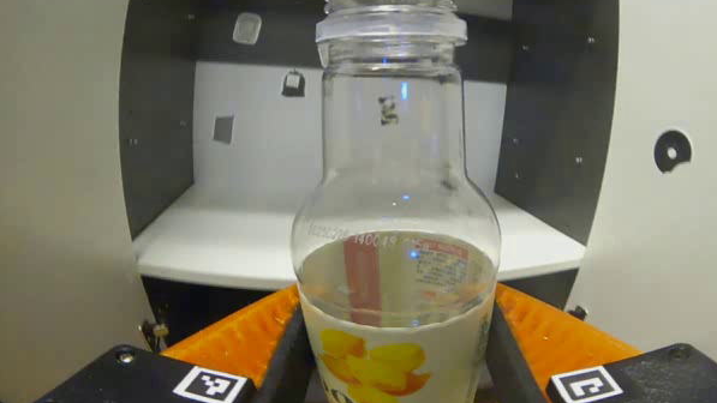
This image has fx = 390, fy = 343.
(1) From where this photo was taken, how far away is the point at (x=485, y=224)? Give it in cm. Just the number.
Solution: 10.4
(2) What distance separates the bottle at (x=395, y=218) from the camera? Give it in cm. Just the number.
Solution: 9.5
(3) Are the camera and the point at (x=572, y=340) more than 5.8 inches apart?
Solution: nope
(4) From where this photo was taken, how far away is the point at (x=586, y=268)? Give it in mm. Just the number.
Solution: 359
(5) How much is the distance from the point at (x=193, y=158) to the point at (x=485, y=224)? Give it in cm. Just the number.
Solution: 51.8
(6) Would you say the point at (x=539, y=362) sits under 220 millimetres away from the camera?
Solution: yep
